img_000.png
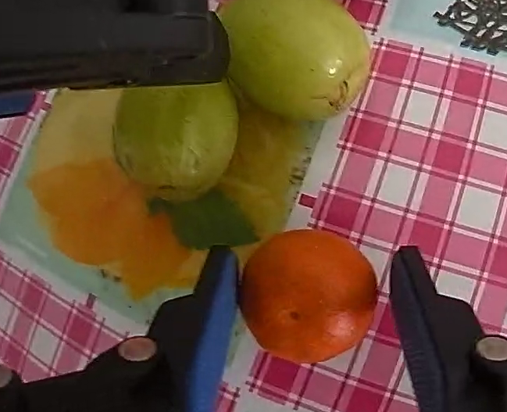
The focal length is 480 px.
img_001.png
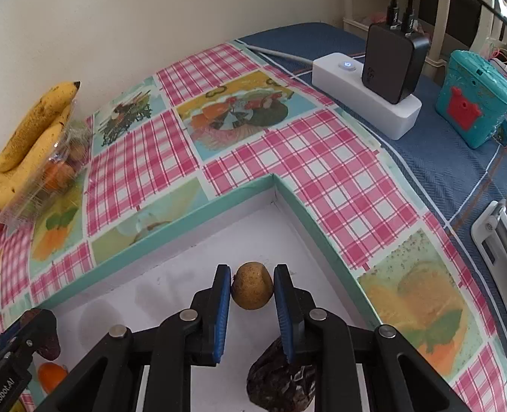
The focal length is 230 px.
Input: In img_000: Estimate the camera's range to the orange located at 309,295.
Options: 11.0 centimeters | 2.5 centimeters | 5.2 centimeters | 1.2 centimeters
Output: 11.0 centimeters
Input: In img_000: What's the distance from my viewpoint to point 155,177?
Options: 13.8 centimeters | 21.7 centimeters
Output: 13.8 centimeters
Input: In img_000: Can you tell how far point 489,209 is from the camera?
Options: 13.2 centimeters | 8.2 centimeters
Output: 13.2 centimeters
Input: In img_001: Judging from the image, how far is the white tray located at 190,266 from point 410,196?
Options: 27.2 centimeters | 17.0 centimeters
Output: 17.0 centimeters
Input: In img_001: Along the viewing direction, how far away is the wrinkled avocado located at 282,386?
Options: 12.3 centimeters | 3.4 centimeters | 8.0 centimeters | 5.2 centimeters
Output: 8.0 centimeters
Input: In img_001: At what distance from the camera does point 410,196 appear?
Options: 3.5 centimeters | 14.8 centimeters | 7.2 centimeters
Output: 14.8 centimeters
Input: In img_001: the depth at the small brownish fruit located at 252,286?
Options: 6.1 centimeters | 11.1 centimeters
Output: 11.1 centimeters
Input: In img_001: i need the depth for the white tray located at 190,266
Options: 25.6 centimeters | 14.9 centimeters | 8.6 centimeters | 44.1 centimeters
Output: 14.9 centimeters
